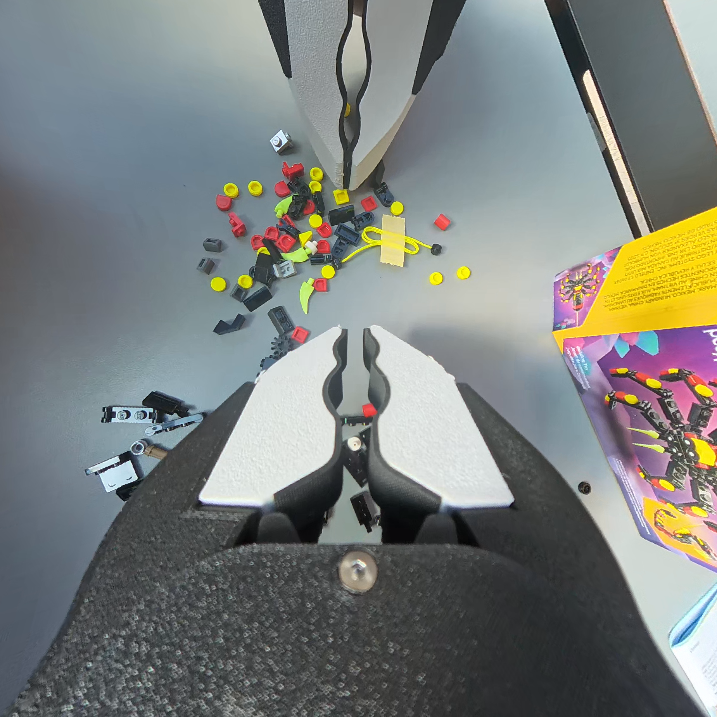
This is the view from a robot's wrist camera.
Of the spot at pixel <273, 210> and the booklet seen at <706, 647>, the more distant from the viewpoint is the booklet seen at <706, 647>.
Given the spot at pixel <625, 89> and the black assembly seen at <359, 462>, the farther one from the lens is the spot at pixel <625, 89>.
The spot at pixel <625, 478> appears at a camera distance of 21.0 centimetres.
Ranking the spot at pixel <27, 525> and the spot at pixel <489, 37> by depth, the farther comes out as the spot at pixel <489, 37>.
The spot at pixel <559, 468> has a depth from the camera of 21.3 centimetres.
Measured in 3D, the distance from the black assembly seen at <359, 462> to the booklet seen at <706, 647> is 27.8 centimetres.
The vector from the spot at pixel <27, 525> to the spot at pixel <559, 468> has a length of 30.8 centimetres.
The camera's distance to the spot at pixel <559, 125> comes out to 22.8 centimetres.
